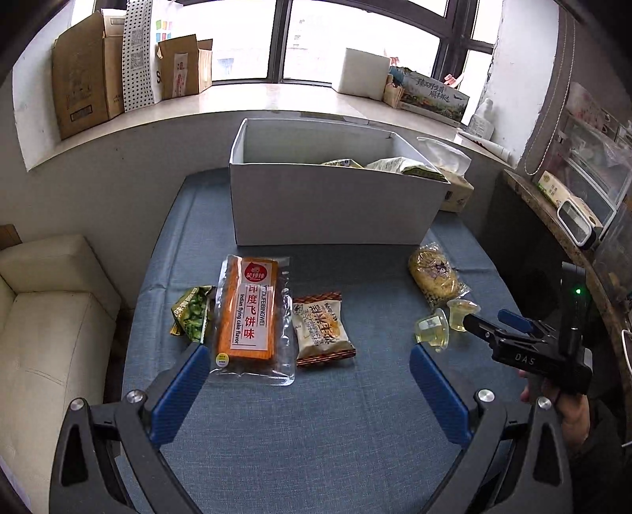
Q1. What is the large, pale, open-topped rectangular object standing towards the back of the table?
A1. It is an open box.

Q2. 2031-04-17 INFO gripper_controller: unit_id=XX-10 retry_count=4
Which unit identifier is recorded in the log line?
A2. The recorded unit identifier is XX-10.

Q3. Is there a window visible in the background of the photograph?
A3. Yes, a window is visible in the background.

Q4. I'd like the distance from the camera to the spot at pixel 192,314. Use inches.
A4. around 8.2 inches

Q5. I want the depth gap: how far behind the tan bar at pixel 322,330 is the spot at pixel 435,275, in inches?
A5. around 2.7 inches

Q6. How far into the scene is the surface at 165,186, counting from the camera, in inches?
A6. around 17.6 inches

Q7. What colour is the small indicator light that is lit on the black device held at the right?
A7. The indicator light is green.

